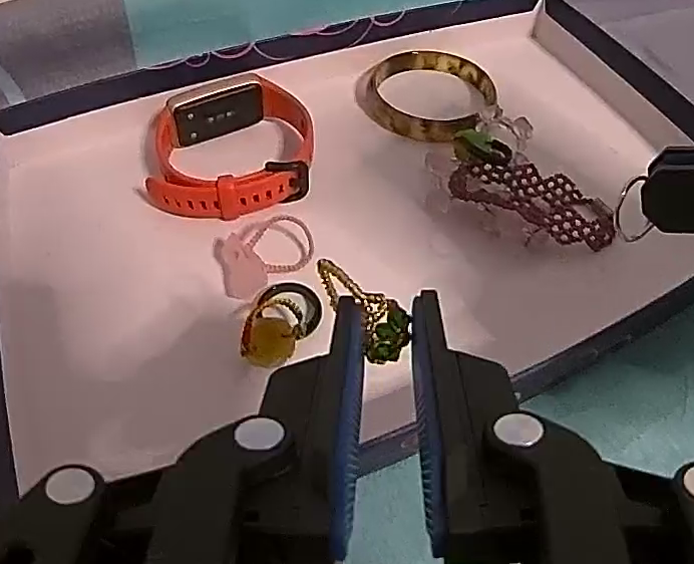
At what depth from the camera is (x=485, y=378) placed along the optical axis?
9.8 cm

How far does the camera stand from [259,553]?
75 millimetres

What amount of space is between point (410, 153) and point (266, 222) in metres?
0.072

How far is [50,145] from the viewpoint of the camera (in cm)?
25.0

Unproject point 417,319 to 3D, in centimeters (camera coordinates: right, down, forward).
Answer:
(1.3, 0.7, 11.7)

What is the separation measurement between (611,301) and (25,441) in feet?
0.677

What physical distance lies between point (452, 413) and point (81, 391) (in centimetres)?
14.6

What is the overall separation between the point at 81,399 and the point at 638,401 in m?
0.184

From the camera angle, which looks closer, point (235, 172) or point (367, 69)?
point (235, 172)

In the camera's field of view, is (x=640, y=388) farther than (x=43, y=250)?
No

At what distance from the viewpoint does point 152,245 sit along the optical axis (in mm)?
228

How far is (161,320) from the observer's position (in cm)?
20.9

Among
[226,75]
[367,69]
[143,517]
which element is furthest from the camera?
[367,69]

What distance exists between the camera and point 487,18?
301mm

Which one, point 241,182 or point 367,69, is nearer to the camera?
point 241,182

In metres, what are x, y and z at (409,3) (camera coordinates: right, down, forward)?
(0.038, -0.170, 0.350)

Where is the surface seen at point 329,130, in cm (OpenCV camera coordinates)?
(-0.8, -6.7, 26.9)

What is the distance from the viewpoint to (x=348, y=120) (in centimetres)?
27.4

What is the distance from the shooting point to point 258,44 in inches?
10.33

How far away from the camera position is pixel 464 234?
0.770 feet

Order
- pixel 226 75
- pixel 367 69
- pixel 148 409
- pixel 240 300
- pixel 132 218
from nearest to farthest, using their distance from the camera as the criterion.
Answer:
pixel 148 409
pixel 240 300
pixel 132 218
pixel 226 75
pixel 367 69

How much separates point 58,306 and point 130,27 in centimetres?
16.5

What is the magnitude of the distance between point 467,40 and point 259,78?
0.399ft
